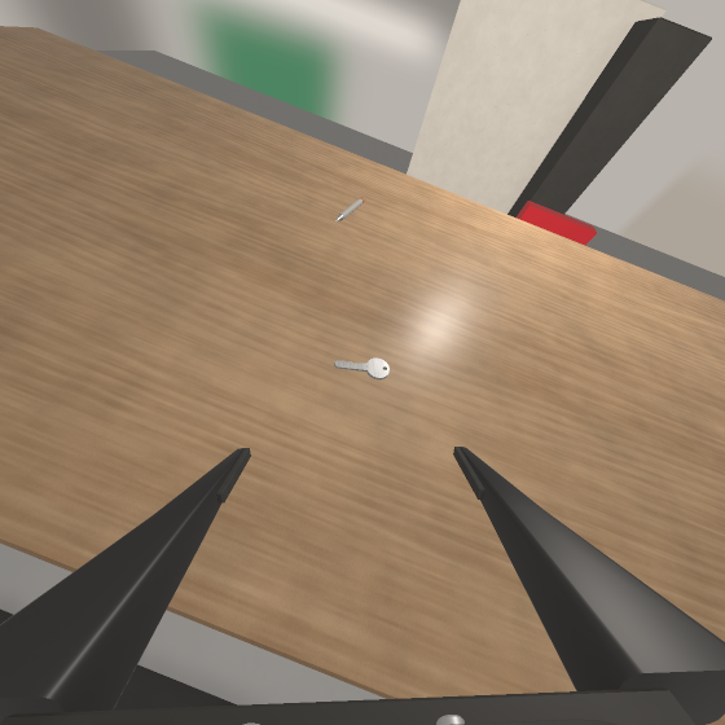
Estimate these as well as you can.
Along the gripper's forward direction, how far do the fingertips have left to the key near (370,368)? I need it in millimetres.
105 millimetres in the pointing direction.

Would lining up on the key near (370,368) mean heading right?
Yep

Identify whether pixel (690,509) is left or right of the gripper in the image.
Right, I think.

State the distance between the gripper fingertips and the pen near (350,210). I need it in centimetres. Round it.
Around 37 centimetres to the pen near (350,210).

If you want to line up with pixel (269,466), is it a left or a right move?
My answer: left.

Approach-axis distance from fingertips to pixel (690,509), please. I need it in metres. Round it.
0.05 metres ahead.

